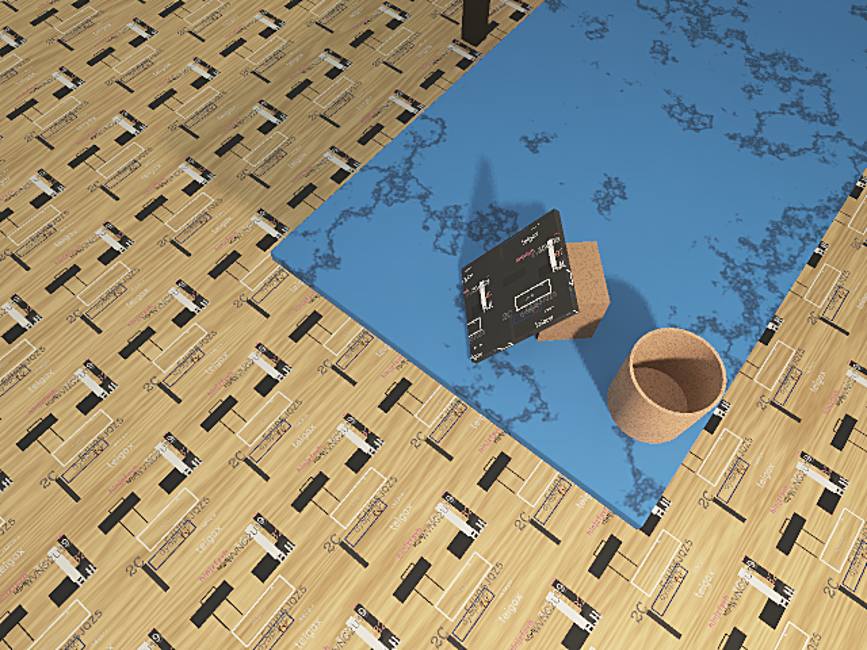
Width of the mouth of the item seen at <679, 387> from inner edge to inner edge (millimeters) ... 119
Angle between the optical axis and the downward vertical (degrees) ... 27
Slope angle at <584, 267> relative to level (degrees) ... 0
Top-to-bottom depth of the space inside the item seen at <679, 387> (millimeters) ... 124
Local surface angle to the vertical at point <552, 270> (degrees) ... 40
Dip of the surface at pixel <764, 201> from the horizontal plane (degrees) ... 0
